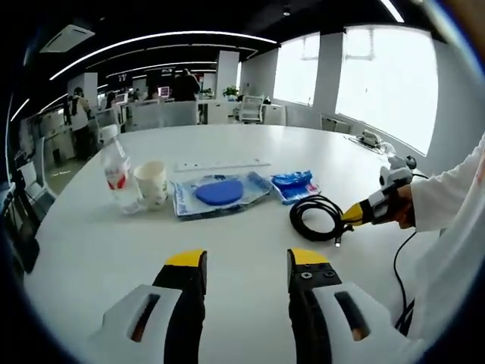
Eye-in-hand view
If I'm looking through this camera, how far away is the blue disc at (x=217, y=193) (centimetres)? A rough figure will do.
34
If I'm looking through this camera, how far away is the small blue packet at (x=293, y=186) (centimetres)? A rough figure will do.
38
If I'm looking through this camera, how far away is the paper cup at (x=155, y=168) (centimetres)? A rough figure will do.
29
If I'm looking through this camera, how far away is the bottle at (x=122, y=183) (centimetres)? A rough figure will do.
22
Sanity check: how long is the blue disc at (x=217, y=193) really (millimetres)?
100
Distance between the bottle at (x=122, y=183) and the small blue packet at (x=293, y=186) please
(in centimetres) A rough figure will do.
37
